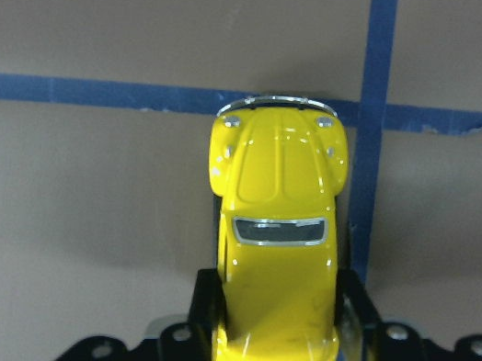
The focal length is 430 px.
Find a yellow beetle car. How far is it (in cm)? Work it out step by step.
Position in the image: (278, 147)
Edges: (219, 228), (336, 228)
Size in pixels = 336 - 219 = 117 px
True size ≈ 3.6 cm
Distance = focal length × true size / size in pixels = 430 × 3.6 / 117 = 13.2 cm
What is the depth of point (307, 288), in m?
0.129
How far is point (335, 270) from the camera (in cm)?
13.2
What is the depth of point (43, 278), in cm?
17.1
